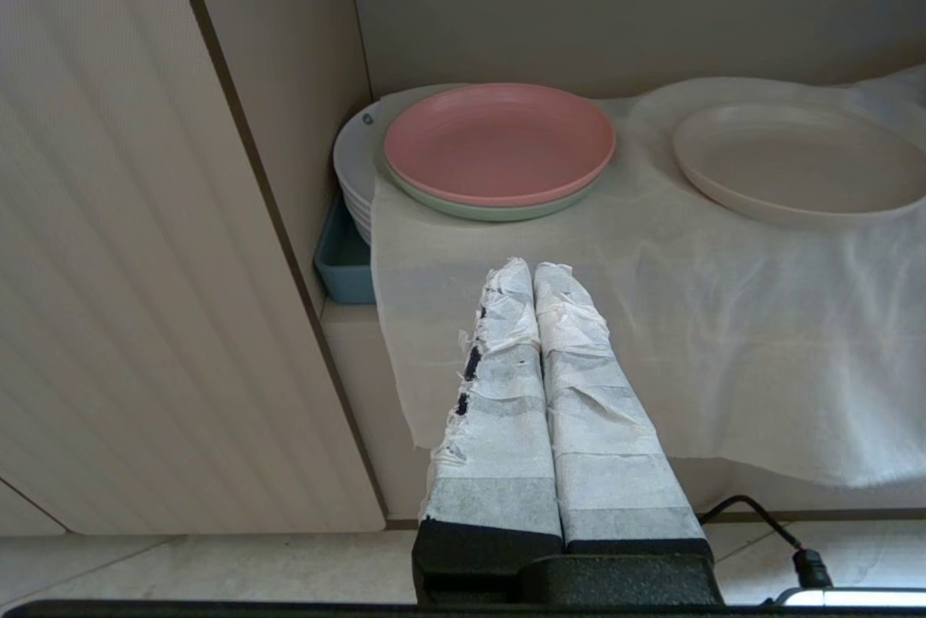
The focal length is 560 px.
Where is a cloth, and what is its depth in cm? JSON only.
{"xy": [825, 350], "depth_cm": 45.9}
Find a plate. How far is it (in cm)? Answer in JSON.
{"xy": [795, 164], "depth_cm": 47.5}
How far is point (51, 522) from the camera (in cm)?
70.9
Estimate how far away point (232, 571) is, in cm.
73.0
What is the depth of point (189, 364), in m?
0.465
